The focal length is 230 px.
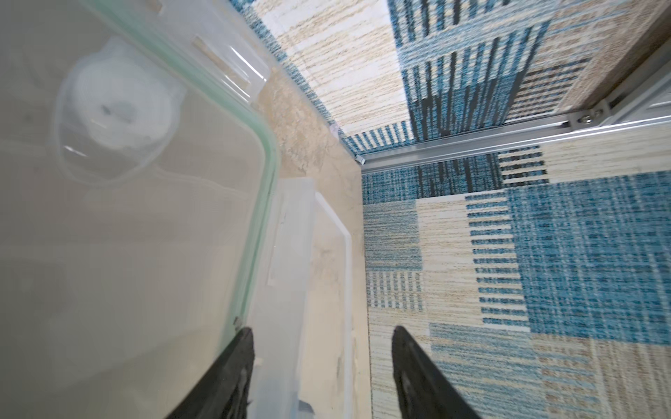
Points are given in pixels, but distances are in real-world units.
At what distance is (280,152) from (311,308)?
0.488ft

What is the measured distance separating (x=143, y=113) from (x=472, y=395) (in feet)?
1.743

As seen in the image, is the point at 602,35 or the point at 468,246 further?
the point at 468,246

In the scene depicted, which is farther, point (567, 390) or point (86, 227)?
point (567, 390)

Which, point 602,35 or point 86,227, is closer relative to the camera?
point 86,227

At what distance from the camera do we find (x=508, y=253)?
38.9 cm

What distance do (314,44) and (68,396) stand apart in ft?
0.962

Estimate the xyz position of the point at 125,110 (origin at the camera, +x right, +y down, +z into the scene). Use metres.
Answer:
(-0.085, -0.037, 0.100)

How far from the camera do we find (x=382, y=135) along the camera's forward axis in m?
0.433

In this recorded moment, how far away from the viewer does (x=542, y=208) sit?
38.0 centimetres

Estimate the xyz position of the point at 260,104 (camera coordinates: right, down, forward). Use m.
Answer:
(-0.055, -0.079, 0.202)

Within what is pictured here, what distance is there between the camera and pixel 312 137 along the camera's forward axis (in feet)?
0.945

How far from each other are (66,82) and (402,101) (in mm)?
347

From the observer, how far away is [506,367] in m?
0.364

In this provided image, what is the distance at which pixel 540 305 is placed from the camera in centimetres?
35.9

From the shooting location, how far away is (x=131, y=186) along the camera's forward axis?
101 millimetres

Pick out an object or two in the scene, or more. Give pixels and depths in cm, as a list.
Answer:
- small box (327, 289): 27.7 cm
- green-rimmed lid (127, 218): 9.9 cm

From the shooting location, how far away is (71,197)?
0.276 ft
